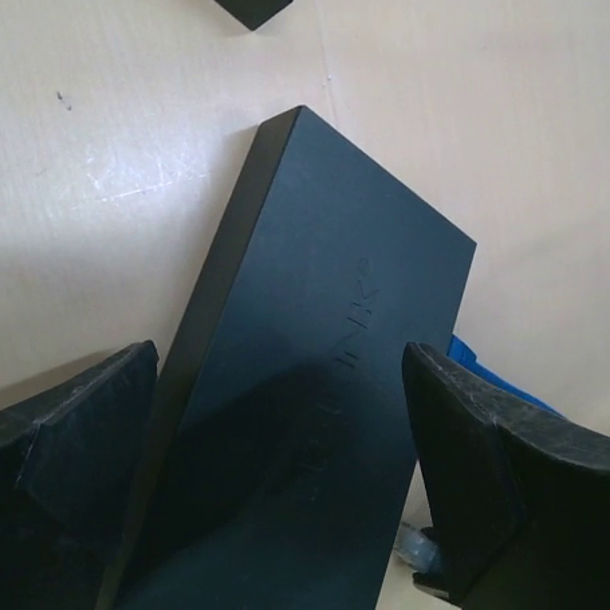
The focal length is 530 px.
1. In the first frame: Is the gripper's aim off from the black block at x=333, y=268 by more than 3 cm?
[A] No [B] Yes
[A] No
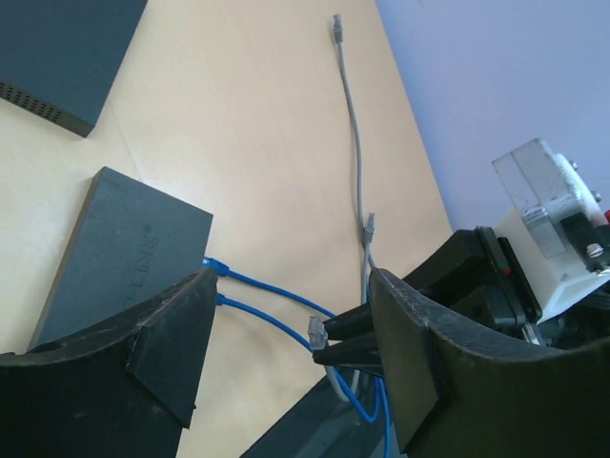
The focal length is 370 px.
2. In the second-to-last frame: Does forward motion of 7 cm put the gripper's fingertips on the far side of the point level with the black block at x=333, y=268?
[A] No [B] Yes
[B] Yes
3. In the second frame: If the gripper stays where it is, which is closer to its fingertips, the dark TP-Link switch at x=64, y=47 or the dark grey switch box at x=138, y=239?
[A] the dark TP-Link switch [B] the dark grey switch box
[B] the dark grey switch box
